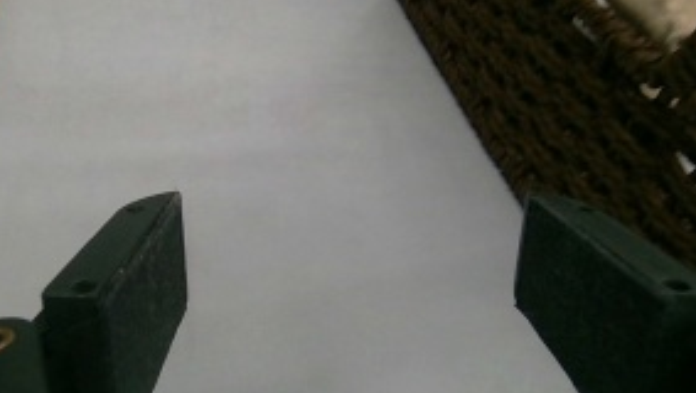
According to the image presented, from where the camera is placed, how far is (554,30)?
7.71 inches

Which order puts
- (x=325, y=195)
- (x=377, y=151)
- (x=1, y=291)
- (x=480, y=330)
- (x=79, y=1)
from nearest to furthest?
(x=1, y=291)
(x=480, y=330)
(x=325, y=195)
(x=377, y=151)
(x=79, y=1)

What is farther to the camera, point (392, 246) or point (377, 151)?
point (377, 151)

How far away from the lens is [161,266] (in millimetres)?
84

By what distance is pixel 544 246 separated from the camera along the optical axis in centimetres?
9.6

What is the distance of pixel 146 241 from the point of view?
7.9 centimetres

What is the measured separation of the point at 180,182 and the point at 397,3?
0.173 m

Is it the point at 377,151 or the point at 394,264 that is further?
the point at 377,151

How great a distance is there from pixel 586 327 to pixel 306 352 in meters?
0.094

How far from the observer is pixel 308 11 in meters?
0.276

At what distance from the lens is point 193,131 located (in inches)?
8.13

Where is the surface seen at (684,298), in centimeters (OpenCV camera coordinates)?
(4.2, 1.3, 7.1)

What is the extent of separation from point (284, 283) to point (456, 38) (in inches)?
5.71

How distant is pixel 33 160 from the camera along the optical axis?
0.593 ft

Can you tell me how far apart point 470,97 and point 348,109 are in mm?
55

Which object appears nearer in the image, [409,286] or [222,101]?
[409,286]

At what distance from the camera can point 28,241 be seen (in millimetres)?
161

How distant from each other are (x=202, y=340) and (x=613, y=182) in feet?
0.454

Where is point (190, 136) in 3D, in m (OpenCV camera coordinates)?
(-0.062, -0.024, 0.204)

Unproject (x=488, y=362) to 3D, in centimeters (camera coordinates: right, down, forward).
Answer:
(4.4, 5.2, 17.3)

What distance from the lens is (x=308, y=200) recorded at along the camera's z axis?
0.198 meters

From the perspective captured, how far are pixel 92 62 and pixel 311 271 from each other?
133mm

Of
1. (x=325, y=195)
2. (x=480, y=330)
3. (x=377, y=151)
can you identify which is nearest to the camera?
(x=480, y=330)
